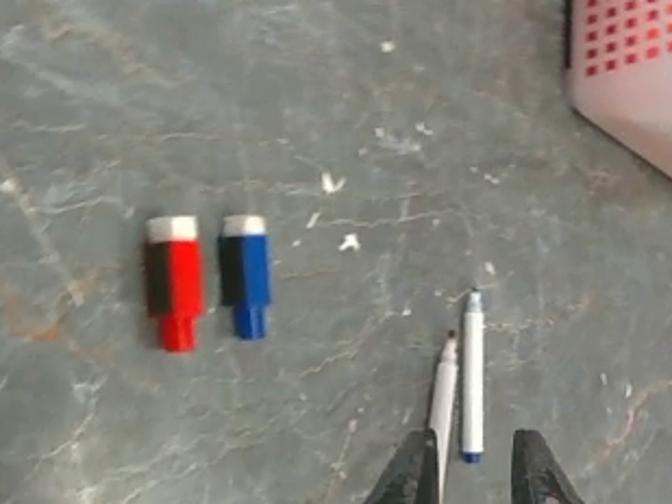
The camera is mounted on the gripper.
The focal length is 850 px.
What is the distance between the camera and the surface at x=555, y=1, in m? Roughly 0.509 meters
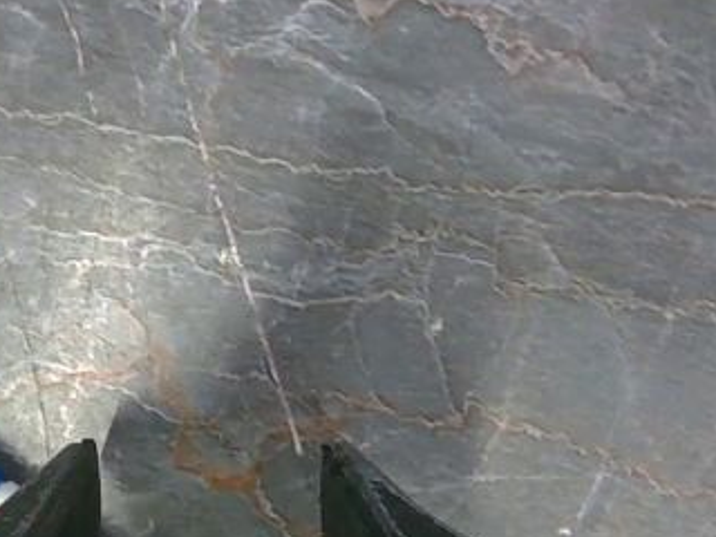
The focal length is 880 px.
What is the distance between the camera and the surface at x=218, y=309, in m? Roughly 0.149 meters
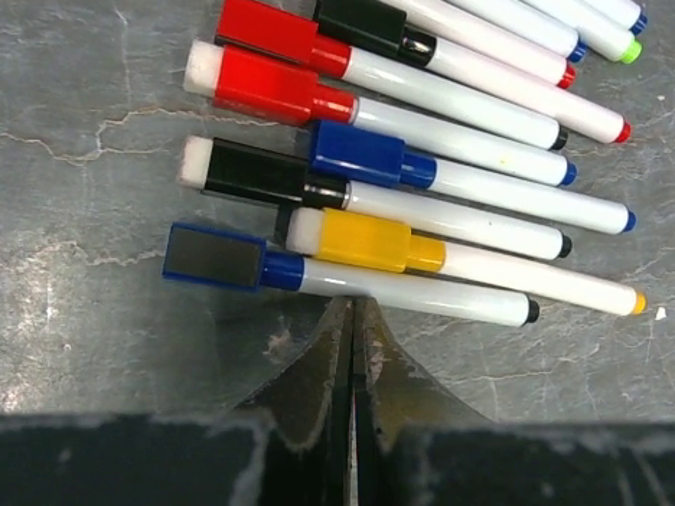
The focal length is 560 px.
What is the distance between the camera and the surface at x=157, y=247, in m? Roughly 0.140 meters
